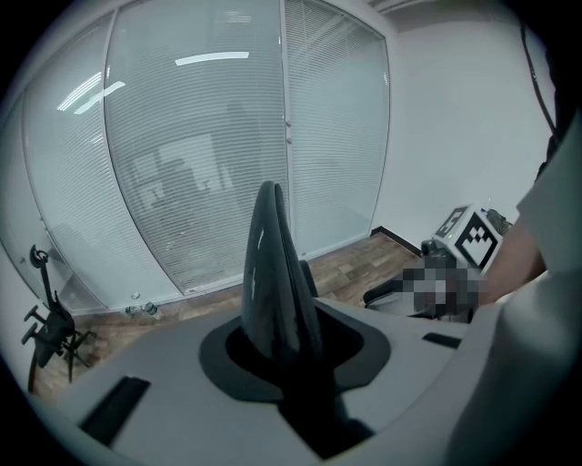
**What's the distance from my viewpoint to the surface at (170, 184)? Use cm.**
69 cm

**The surface at (357, 286) is how far from the camera? Use cm.**
118 cm

**Depth to the surface at (335, 250), please. Use cm.**
161 cm

**what is distance of the surface at (372, 156) to the camera
Use cm.**
118 cm

**Identify the one closer to the camera: the surface at (308, 156) or the surface at (170, 193).**
The surface at (170, 193)

**Find the depth of the surface at (392, 148). Use cm.**
120 cm

**How distant is the surface at (170, 184) from the surface at (170, 193)? Use cm.**
6 cm

